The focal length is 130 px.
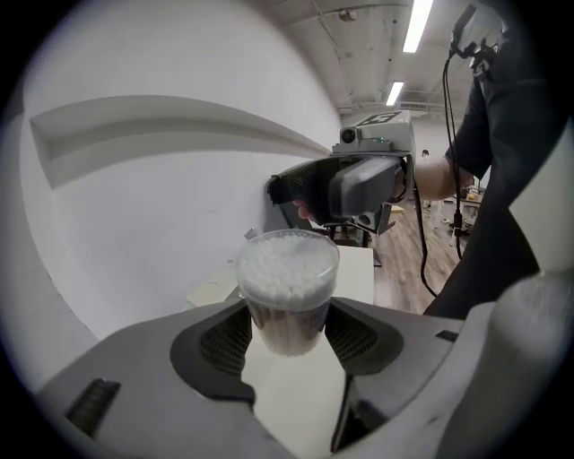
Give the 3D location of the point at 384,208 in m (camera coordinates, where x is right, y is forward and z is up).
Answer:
(0.119, 0.147, 0.024)

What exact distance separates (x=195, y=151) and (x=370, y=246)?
7.702ft

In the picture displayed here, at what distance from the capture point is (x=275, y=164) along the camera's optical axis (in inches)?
41.21

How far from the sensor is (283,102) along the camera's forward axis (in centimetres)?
79.6

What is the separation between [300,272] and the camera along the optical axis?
6.4 centimetres

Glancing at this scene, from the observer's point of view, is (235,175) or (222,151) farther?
(235,175)

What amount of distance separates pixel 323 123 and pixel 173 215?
2.24 m

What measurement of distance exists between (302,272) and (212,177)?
0.70 metres

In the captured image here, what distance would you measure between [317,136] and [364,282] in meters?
1.70

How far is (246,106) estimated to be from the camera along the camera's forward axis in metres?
0.51

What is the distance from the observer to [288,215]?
87.5 centimetres

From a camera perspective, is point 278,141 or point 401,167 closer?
point 401,167

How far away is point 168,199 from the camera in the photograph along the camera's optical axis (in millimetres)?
423

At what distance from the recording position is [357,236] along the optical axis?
2.11 m

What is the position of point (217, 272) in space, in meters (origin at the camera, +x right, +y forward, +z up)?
(-0.285, 0.495, -0.182)

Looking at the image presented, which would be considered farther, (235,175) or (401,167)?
(235,175)

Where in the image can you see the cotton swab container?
[287, 279]

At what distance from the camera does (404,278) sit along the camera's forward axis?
123.7 cm
